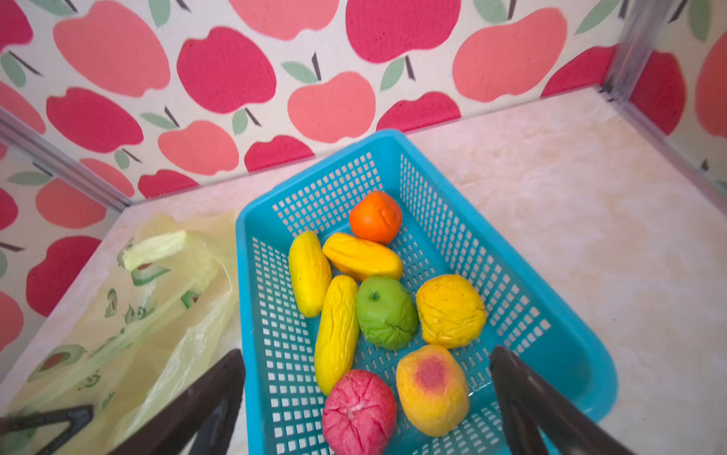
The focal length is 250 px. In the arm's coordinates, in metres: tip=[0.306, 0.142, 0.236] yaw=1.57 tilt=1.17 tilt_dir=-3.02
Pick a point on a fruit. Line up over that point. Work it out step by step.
Fruit: pixel (387, 314)
Spot straight below the gripper: (420, 412)
Gap right in the image ≈ -0.021 m
Gap up in the image ≈ 0.077 m
Image right, in the arm's axes = (cos(yaw), sin(yaw)) = (cos(1.57), sin(1.57)) = (0.001, 1.000)
Image up, in the arm's axes = (-sin(yaw), cos(yaw)) = (-1.000, 0.001)
Move = gap right * image right + gap up * image up = -0.021 * (0.001, 1.000) + 0.077 * (-1.000, 0.001) = (-0.077, -0.021) m
Target = tip + move = (0.306, 0.142) + (-0.077, -0.021) = (0.229, 0.121) m
Distance to move = sqrt((-0.077)^2 + (-0.021)^2) = 0.080 m
Lined up before moving (within 0.02 m)? 0.080 >= 0.02, so no
